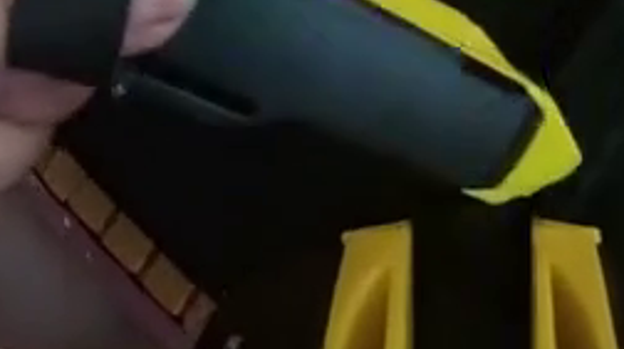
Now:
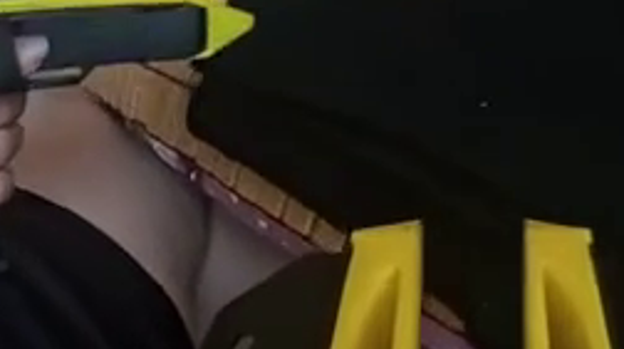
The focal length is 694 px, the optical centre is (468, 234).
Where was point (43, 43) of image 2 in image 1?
moved
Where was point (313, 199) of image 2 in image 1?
[156, 223]
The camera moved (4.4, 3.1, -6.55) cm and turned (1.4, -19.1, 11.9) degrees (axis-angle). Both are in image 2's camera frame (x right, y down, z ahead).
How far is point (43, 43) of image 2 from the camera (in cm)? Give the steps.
In image 1: it moved, so can't triangulate
Depth by eye ~ 21.6 cm
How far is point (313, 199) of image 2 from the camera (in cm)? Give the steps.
In image 1: (156, 223)
Lens distortion: too large to triangulate
Depth by eye ~ 30.3 cm
